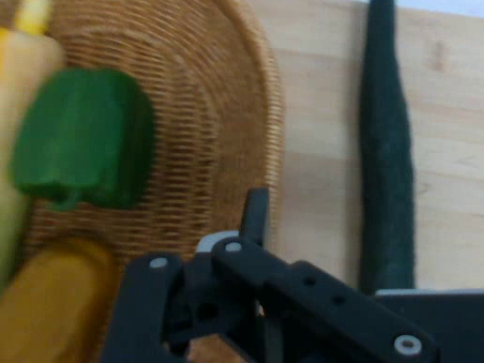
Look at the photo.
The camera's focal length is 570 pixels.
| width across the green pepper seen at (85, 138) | 0.079 m |
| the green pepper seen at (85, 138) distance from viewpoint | 0.318 m |
